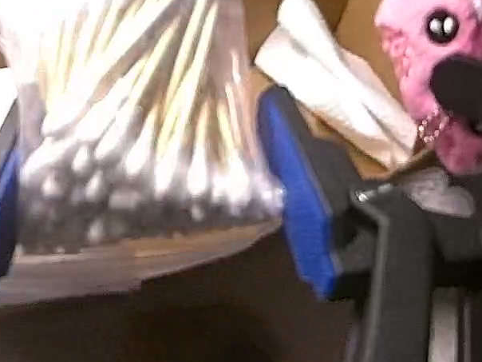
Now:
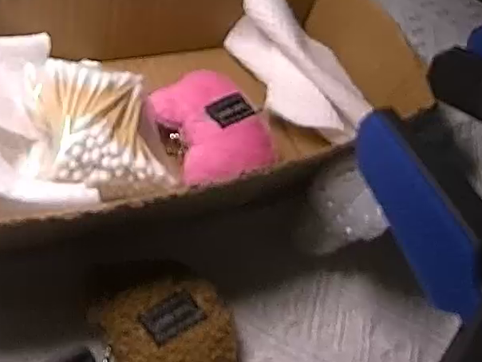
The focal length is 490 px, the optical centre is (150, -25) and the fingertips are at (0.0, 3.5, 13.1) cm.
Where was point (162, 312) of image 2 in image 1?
[222, 360]
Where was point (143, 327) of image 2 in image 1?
out of view
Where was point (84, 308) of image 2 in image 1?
out of view
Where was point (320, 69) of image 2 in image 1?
[360, 81]
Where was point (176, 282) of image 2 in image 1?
[235, 327]
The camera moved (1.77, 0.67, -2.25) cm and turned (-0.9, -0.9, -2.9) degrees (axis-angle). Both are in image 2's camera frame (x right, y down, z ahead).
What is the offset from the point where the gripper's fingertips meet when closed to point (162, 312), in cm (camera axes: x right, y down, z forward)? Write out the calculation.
Match in image 1: (222, 360)
Lens distortion: too large to triangulate
Estimated depth ~ 16.1 cm
Right of the camera ~ 0.5 cm
Down from the camera ~ 13.4 cm
From the fingertips = (right, down, depth) - fingertips = (0.5, 13.4, 16.1) - (0.0, 3.5, 13.1) = (0.5, 9.9, 3.0) cm
Is that point where the fingertips would close? no
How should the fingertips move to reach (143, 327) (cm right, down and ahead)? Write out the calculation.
Match in image 1: out of view, so can't triangulate
Estimated depth ~ 15.6 cm
Right of the camera ~ -0.3 cm
Down from the camera ~ 13.8 cm
From the fingertips = (right, down, depth) - fingertips = (-0.3, 13.8, 15.6) - (0.0, 3.5, 13.1) = (-0.3, 10.3, 2.5) cm
Is that point where the fingertips would close? no
